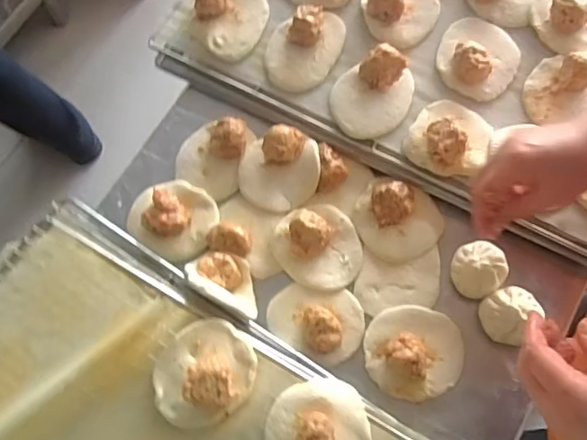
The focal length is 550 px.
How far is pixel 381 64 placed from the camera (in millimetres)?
589

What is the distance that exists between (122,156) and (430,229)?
1506 mm

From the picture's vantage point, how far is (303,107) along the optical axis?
2.001 feet

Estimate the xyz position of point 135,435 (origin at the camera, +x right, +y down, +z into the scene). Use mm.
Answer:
(-140, 191, 482)

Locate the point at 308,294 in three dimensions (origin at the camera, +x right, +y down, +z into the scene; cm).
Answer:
(1.6, 7.6, 55.4)

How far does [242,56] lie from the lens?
64.3 centimetres

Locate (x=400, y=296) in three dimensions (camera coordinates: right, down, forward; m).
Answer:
(0.109, 0.078, 0.548)

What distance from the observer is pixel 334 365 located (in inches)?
20.96

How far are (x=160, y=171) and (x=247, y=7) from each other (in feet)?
0.732

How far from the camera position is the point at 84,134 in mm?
1430

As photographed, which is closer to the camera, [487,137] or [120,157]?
[487,137]

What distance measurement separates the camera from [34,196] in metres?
1.568

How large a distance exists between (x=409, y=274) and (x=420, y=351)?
3.41 inches

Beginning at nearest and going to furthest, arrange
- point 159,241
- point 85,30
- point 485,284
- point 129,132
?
point 485,284 → point 159,241 → point 85,30 → point 129,132

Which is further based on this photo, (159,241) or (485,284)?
(159,241)

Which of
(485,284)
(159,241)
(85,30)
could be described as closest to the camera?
(485,284)

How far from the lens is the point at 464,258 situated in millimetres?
530

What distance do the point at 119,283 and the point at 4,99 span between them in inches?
33.22

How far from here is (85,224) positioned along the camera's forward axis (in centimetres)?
57.9

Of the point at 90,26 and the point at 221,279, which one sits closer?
the point at 221,279

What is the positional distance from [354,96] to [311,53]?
0.074m

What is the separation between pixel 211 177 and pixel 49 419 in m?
0.282

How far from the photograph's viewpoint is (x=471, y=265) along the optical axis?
0.517m
